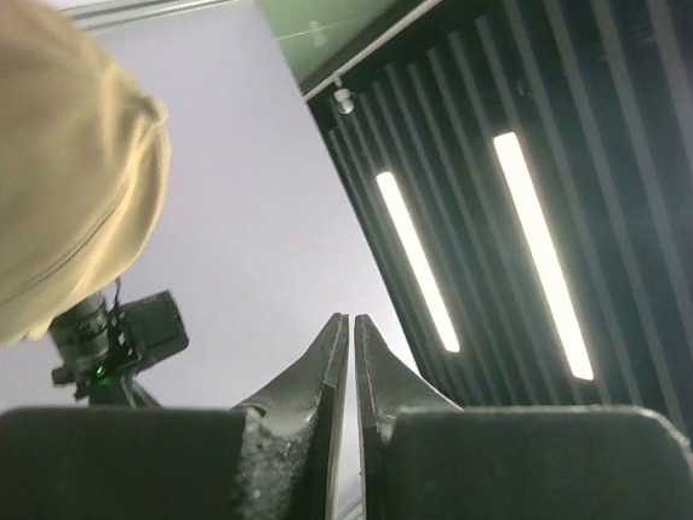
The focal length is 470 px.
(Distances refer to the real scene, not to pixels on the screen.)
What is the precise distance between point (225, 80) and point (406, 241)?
2.735 meters

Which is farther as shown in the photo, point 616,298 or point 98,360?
point 616,298

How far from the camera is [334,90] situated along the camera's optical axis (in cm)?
328.4

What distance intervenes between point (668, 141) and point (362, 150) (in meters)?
2.012

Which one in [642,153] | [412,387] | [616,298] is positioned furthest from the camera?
[616,298]

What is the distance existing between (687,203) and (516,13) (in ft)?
3.863

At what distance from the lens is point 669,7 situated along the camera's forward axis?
1.800 meters

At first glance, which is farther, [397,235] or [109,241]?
[397,235]

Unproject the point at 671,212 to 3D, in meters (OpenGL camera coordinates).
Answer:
(1.467, 0.213, -2.058)

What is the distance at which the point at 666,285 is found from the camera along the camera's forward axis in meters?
2.239

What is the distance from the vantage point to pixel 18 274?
0.743ft

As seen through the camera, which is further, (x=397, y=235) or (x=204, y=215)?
(x=397, y=235)

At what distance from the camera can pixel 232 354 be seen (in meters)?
0.871

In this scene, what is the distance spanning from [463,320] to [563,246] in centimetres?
106.2

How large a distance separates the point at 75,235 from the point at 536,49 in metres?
2.503

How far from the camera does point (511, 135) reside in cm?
256.9

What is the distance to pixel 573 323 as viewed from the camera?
2.655 m

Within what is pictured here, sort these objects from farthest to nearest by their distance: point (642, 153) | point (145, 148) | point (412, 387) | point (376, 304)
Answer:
point (642, 153) → point (376, 304) → point (145, 148) → point (412, 387)

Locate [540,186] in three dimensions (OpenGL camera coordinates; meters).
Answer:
(1.060, 0.403, -2.528)

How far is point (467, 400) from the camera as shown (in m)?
3.720

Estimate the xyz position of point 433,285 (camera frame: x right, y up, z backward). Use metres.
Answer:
(0.644, -0.188, -3.483)

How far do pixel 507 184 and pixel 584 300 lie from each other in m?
0.791

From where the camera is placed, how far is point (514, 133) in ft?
8.256
